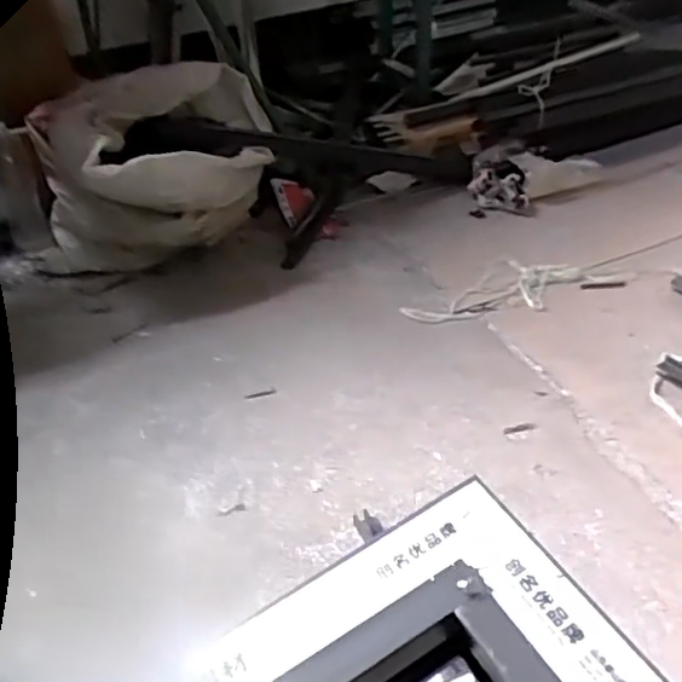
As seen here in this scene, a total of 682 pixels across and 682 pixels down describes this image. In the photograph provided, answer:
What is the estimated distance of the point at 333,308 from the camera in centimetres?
151.7

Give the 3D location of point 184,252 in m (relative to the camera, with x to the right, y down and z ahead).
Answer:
(-0.380, -0.215, 1.723)

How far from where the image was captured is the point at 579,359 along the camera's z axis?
4.316ft

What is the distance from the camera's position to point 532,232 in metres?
1.705

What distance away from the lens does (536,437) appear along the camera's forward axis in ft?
3.793

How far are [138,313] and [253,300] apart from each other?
10.08 inches

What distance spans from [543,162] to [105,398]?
3.983 feet

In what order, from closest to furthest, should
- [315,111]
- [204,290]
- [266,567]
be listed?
[266,567], [204,290], [315,111]

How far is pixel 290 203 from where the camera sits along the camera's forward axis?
187.6 centimetres

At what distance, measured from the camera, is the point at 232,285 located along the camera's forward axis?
5.462 feet

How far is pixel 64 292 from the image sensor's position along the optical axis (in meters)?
1.644

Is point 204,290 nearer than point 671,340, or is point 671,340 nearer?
point 671,340

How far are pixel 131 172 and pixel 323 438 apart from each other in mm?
713

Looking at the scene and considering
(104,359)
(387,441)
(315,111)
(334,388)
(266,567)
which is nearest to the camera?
(266,567)

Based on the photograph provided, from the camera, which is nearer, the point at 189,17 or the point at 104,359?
the point at 104,359

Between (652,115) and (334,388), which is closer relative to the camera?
(334,388)

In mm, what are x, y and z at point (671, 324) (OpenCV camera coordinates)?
(625, -31, 1343)

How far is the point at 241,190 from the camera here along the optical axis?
166.9 centimetres

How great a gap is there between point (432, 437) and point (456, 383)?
5.41 inches

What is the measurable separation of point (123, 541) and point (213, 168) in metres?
0.846

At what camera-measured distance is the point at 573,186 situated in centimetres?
184.2

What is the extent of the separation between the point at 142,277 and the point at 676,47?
1.728 m

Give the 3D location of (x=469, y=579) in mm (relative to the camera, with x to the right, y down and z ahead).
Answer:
(80, 148, 441)
